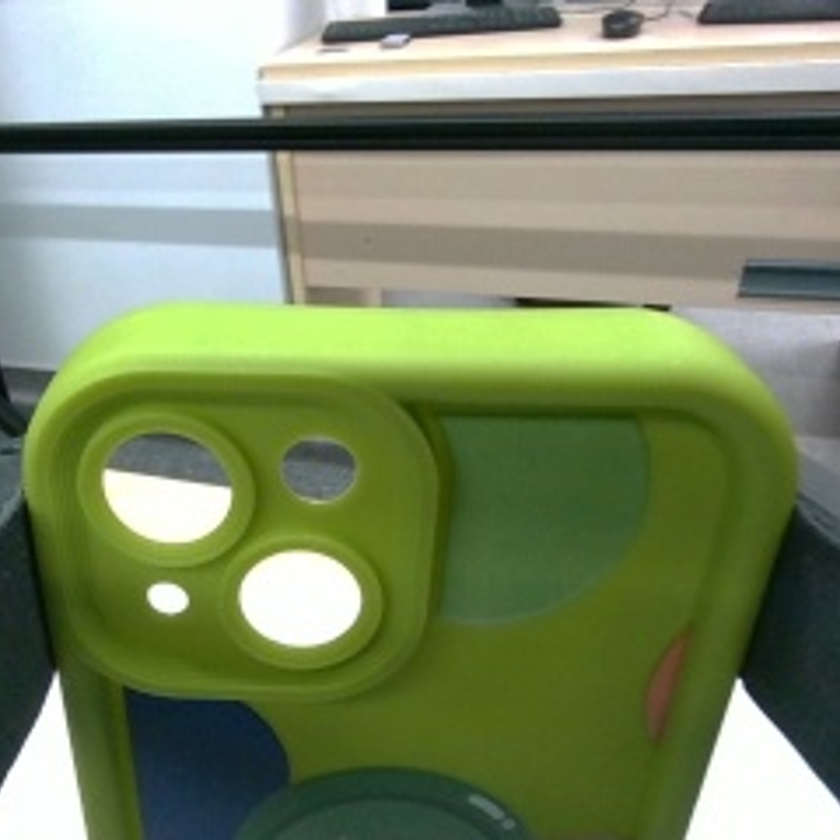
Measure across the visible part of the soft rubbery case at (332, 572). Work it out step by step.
True span ≈ 7.5 cm
Edges: (40, 572), (768, 572)
Span in the image = 768 − 40 = 728 px
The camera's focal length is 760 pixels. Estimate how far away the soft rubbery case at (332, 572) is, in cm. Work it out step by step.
Depth = focal length × true span / span in the image = 760 × 7.5 / 728 = 7.8 cm
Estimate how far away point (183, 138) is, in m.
1.097
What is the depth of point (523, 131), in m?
0.936
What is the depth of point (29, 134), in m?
1.181
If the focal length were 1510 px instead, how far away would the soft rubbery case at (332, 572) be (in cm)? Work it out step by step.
Depth = focal length × true span / span in the image = 1510 × 7.5 / 728 = 15.6 cm
